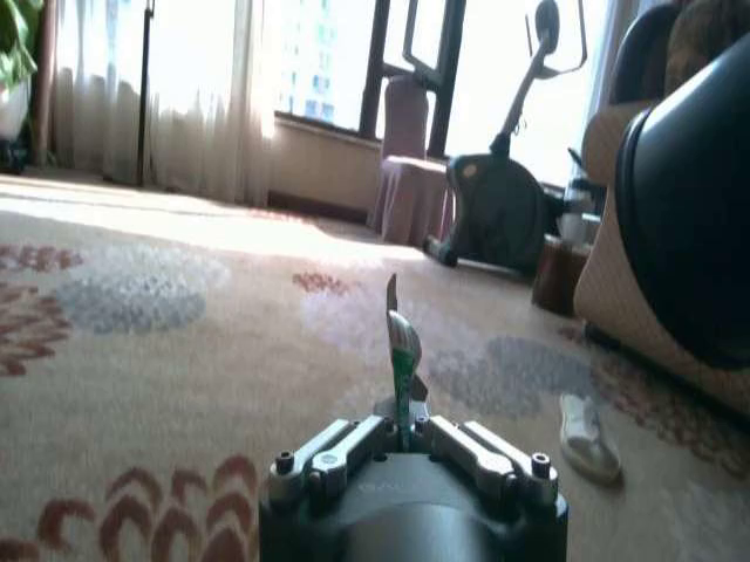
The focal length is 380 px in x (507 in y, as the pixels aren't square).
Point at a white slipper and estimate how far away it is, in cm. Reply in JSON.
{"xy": [592, 453], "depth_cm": 70.4}
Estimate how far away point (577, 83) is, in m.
3.374
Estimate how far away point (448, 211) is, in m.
2.609
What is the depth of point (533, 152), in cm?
350.2
